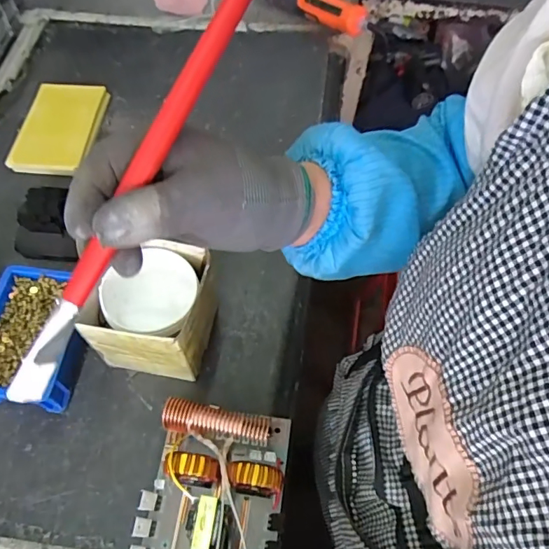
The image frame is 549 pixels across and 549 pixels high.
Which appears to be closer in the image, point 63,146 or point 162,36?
point 63,146

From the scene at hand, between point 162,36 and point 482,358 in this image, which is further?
point 162,36

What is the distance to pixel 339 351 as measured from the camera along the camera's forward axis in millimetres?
1093

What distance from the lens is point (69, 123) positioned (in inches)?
29.31

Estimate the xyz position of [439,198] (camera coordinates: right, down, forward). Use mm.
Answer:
(117, -53, 357)

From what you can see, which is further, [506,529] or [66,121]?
[66,121]

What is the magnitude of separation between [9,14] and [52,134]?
0.328 meters

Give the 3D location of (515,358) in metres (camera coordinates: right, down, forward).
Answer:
(0.099, 0.036, 0.200)

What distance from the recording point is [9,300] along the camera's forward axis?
1.680 ft

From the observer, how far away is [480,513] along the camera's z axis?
201mm

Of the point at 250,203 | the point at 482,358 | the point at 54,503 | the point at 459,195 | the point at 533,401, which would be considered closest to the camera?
the point at 533,401

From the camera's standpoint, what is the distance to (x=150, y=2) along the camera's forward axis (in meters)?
0.904

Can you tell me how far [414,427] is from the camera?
28.0 cm

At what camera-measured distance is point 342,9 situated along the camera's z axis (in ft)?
2.561

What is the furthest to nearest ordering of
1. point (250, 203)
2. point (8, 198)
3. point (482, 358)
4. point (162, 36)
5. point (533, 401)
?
point (162, 36)
point (8, 198)
point (250, 203)
point (482, 358)
point (533, 401)

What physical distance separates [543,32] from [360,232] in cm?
13.1

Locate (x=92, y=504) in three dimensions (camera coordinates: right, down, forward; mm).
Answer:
(-180, 227, 439)

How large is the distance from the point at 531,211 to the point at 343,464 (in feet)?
0.776

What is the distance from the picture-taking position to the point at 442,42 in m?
1.299

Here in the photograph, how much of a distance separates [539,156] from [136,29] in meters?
0.839

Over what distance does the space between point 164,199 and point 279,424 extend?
0.304 meters

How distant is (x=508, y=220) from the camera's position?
0.220m

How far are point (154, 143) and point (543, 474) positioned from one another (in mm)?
233
